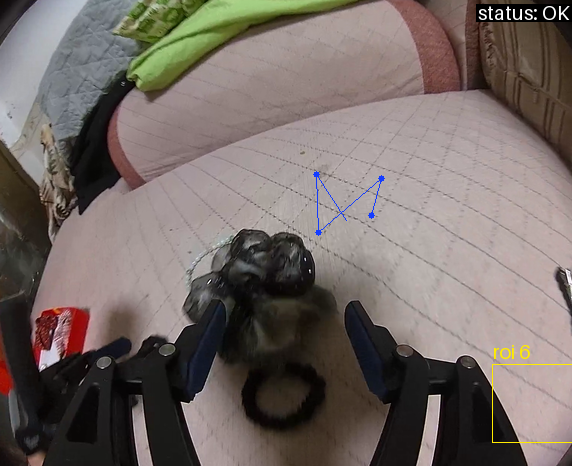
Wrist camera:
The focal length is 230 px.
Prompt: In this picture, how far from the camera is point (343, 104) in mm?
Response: 340 mm

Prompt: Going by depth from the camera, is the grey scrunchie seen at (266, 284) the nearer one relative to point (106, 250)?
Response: Yep

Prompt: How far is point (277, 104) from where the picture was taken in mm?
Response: 351 mm

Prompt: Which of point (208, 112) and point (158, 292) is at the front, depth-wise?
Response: Point (158, 292)

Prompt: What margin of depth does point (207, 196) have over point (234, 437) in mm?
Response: 178 mm

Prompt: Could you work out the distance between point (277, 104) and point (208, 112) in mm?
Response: 125 mm

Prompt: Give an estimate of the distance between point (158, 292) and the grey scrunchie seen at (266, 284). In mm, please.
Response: 159 mm

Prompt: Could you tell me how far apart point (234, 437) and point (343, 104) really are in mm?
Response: 449 mm

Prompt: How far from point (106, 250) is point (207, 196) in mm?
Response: 246 mm

